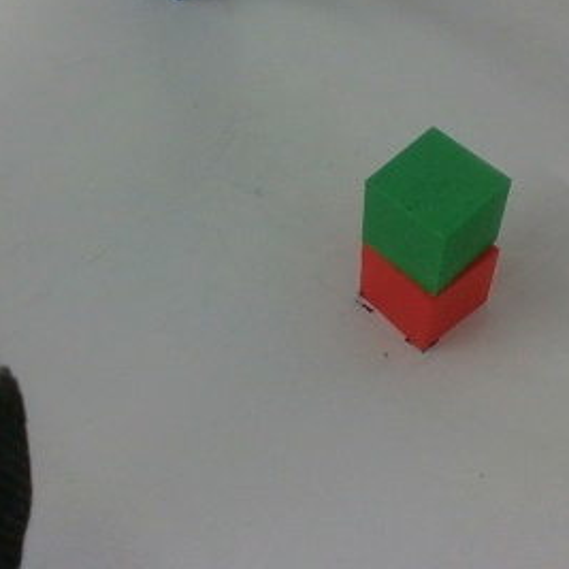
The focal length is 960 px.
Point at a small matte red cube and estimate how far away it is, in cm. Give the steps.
Location: (423, 314)
Opposite edges: (362, 297), (486, 299)
Apparent size = √((486 − 362)² + (299 − 297)²) = 124 px
Physical size ≈ 6.6 cm
Distance from the camera = focal length × physical size / apparent size = 960 × 6.6 / 124 = 51.1 cm
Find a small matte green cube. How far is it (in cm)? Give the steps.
Location: (435, 194)
Opposite edges: (391, 260), (474, 154)
Apparent size = √((474 − 391)² + (260 − 154)²) = 135 px
Physical size ≈ 6.7 cm
Distance from the camera = focal length × physical size / apparent size = 960 × 6.7 / 135 = 47.6 cm
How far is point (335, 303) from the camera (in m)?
0.54
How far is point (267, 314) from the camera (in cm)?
53.6
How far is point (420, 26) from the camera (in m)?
0.67
